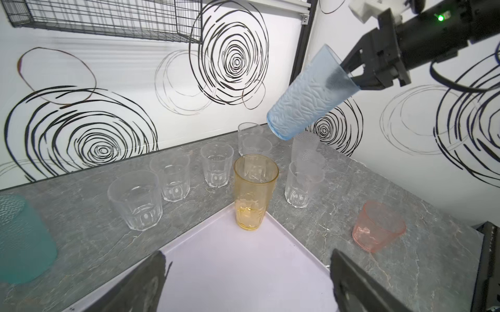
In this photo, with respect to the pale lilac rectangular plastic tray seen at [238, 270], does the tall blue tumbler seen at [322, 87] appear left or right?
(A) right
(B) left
(A)

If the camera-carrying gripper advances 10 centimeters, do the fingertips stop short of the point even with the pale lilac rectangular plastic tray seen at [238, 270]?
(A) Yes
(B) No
(A)

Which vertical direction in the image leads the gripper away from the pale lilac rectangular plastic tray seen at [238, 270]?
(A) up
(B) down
(A)

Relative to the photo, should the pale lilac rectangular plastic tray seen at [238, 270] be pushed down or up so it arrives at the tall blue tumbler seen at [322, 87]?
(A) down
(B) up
(B)

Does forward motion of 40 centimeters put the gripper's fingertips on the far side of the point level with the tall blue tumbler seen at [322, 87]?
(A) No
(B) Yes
(B)

